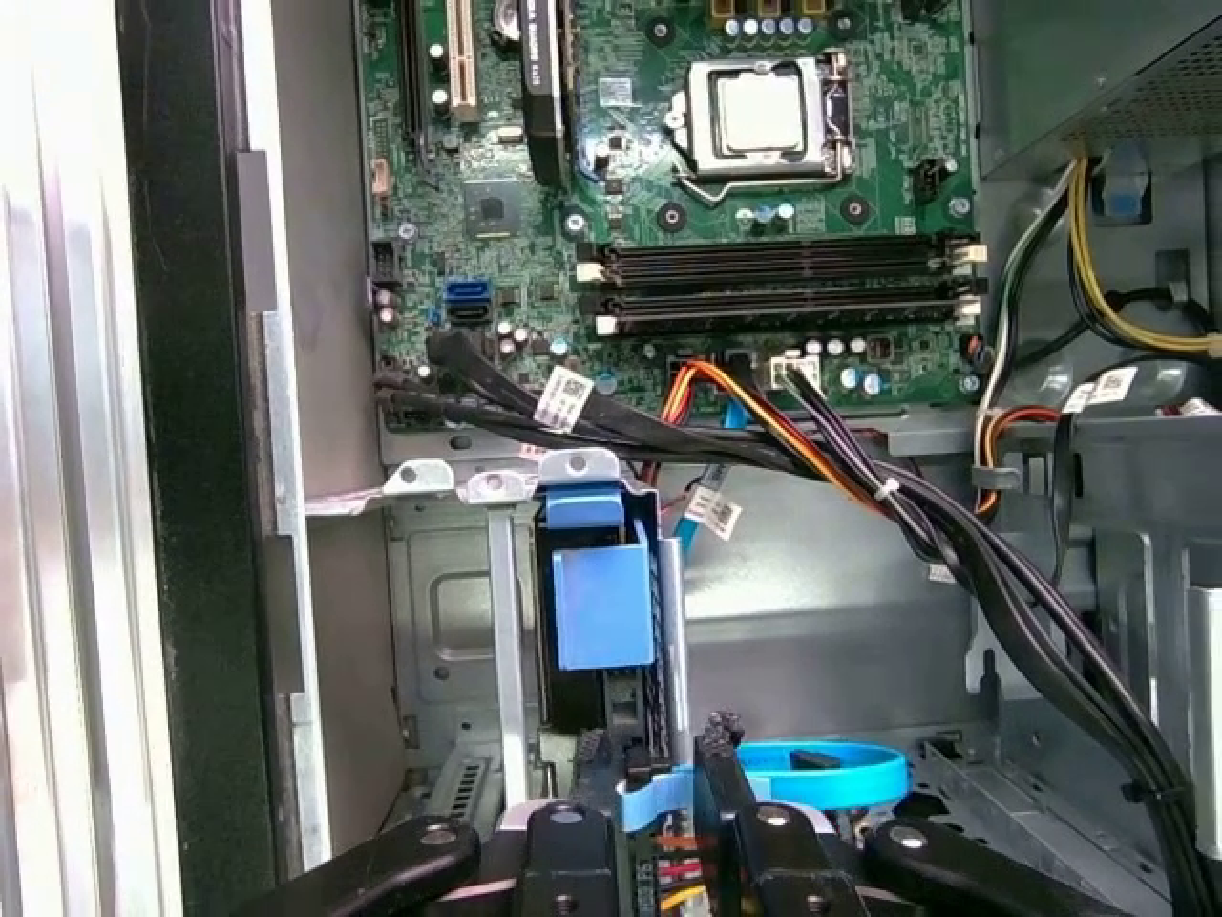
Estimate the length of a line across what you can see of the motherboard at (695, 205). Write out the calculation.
Real span: about 24.2 cm
Edges: (369, 205), (972, 205)
Span in the image = 972 - 369 = 603 px
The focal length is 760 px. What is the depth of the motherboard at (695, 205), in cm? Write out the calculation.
Distance from the camera = focal length * real span / span in the image = 760 * 24.2 / 603 = 30.5 cm
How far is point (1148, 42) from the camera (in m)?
0.222
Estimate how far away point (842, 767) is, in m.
0.174
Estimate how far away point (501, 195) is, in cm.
29.7
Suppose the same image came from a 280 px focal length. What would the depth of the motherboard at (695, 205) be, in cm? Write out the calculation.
Distance from the camera = focal length * real span / span in the image = 280 * 24.2 / 603 = 11.2 cm
